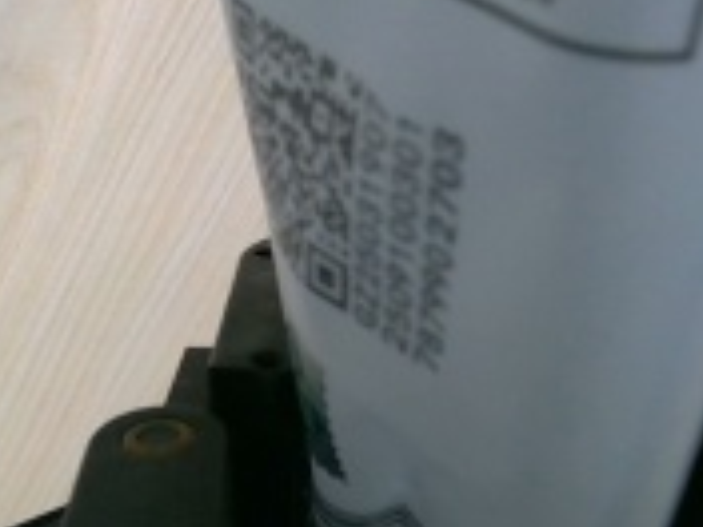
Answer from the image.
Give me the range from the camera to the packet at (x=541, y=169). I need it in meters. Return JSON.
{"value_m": 0.053}
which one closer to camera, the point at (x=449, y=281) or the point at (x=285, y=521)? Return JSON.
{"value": "point at (x=449, y=281)"}
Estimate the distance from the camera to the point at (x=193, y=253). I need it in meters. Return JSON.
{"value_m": 0.381}
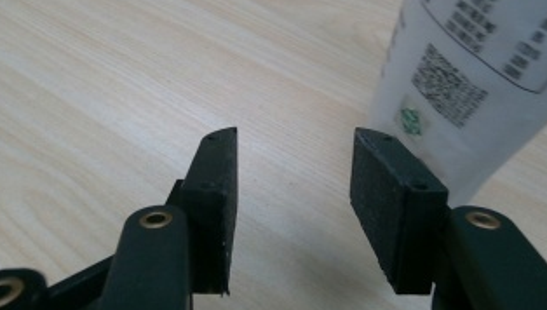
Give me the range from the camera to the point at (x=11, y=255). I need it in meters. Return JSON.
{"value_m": 0.142}
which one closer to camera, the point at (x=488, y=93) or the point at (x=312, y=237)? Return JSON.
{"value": "point at (x=488, y=93)"}
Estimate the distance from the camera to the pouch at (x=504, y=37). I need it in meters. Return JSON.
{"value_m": 0.083}
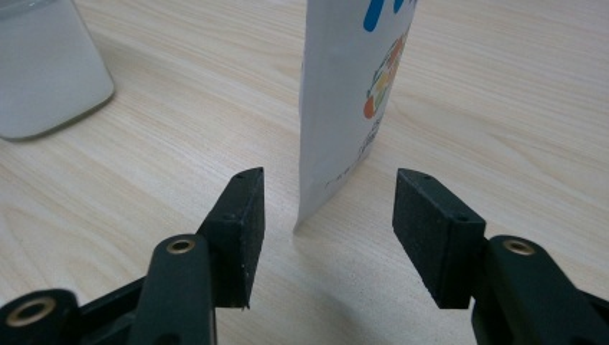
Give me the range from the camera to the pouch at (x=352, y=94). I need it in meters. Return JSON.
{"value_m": 0.106}
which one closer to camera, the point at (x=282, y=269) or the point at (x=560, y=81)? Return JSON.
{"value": "point at (x=282, y=269)"}
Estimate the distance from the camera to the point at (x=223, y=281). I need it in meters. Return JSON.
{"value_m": 0.072}
